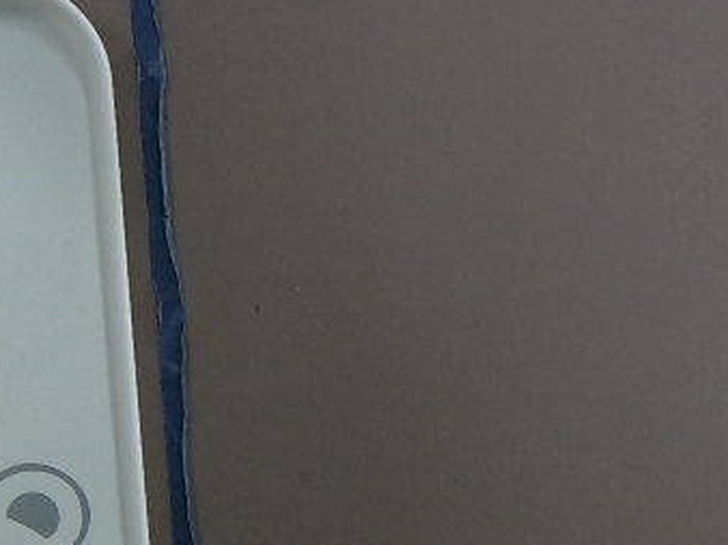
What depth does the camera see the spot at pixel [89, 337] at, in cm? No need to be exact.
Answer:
33 centimeters
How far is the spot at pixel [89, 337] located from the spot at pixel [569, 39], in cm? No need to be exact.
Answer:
19 centimeters
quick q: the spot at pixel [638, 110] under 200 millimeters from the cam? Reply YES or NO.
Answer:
NO
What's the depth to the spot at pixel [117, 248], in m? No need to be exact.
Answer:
0.33 meters
